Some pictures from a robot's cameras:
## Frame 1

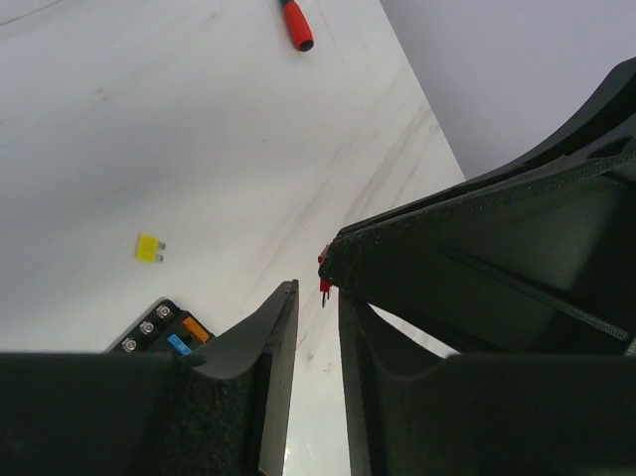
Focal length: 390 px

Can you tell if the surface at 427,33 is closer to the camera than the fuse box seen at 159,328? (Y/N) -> N.
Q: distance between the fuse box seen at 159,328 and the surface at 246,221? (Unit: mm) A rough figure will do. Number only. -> 119
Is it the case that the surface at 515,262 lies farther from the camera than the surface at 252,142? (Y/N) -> N.
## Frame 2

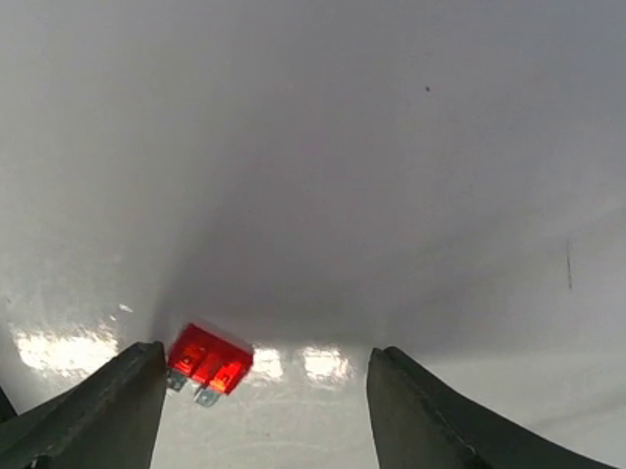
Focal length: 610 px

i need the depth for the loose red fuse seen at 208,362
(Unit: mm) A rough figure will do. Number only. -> 146
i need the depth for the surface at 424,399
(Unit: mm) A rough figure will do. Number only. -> 104
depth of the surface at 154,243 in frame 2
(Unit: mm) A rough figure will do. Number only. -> 138
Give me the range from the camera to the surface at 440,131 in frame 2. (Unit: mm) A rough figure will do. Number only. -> 136
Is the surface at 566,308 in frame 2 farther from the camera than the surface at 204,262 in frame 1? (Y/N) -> N.
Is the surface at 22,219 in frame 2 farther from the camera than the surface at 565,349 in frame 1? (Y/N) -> Y.
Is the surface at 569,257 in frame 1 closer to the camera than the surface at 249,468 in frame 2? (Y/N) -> Y.
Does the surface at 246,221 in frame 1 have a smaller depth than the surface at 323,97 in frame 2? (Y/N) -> N.
